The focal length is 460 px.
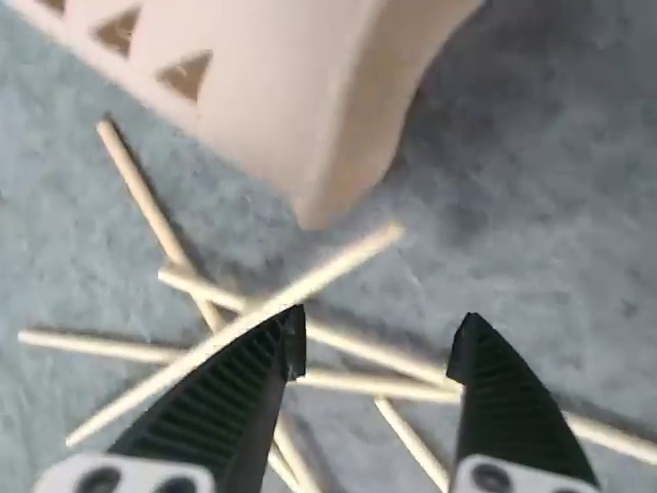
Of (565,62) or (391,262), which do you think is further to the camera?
(391,262)

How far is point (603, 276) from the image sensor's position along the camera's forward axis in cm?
14.1

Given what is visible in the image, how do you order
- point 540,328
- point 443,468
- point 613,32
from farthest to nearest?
point 443,468
point 540,328
point 613,32

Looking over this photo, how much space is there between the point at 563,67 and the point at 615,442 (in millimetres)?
116

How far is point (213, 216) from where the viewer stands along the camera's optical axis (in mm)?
179

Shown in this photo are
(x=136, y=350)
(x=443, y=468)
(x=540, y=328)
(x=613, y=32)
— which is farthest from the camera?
(x=136, y=350)

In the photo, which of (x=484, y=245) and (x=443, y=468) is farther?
(x=443, y=468)

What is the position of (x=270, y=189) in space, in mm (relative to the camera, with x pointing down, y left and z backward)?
(-21, 25, -169)

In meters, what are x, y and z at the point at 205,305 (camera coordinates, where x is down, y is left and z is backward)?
(0.024, 0.054, -0.188)

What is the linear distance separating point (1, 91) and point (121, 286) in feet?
0.319

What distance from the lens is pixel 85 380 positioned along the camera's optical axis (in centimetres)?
22.2

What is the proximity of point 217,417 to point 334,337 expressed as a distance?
87 mm

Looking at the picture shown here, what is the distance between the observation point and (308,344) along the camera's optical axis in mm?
179

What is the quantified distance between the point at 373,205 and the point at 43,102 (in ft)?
0.476

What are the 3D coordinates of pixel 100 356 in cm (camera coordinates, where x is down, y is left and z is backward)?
(5.1, 11.0, -21.5)

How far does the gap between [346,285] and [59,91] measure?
140 millimetres

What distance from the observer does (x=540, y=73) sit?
0.441ft

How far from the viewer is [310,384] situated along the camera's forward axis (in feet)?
0.600

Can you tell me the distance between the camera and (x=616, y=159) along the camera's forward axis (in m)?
0.133

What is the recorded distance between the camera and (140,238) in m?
0.192

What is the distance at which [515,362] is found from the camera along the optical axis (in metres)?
0.104
